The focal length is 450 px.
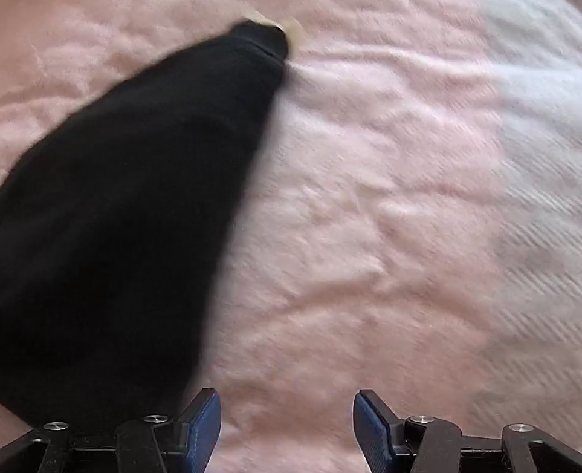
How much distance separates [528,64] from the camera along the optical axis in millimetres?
296

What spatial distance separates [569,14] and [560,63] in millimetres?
81

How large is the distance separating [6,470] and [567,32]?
0.437m

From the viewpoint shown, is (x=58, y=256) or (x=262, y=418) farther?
(x=58, y=256)

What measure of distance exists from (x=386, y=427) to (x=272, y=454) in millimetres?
111

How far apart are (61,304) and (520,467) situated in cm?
23.1

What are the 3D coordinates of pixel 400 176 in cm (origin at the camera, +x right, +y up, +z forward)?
(6.3, 3.5, 25.4)

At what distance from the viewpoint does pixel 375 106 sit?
0.952 ft

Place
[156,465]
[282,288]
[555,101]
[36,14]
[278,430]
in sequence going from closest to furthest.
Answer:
[156,465]
[278,430]
[282,288]
[555,101]
[36,14]

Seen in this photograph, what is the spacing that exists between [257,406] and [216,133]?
157 mm

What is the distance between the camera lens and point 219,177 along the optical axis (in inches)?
10.04

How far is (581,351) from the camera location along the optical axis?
0.178 meters

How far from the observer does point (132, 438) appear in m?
0.081

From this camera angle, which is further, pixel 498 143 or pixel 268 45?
pixel 268 45

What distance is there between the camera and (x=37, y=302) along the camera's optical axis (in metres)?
0.224

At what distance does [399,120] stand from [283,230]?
0.354 feet

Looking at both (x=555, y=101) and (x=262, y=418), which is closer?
(x=262, y=418)

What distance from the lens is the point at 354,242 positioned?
23.5cm

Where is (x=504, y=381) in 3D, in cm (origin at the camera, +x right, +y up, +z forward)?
(9.8, -6.4, 18.2)

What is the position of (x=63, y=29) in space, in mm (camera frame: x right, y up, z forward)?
(-277, 265, 468)

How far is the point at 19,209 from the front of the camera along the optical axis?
26.2 centimetres

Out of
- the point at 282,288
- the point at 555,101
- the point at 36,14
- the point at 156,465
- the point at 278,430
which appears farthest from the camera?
the point at 36,14

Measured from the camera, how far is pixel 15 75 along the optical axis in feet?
1.473
